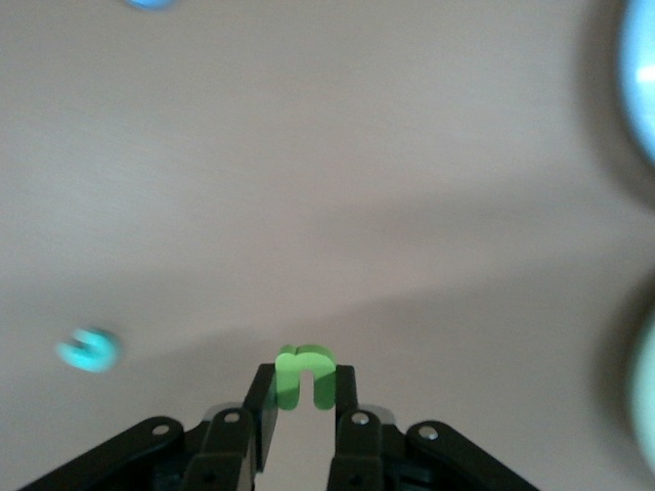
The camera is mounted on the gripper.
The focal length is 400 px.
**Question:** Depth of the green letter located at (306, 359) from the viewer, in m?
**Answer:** 0.148

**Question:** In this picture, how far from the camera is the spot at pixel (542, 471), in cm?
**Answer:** 28.0

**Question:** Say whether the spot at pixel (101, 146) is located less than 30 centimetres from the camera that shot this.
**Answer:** yes

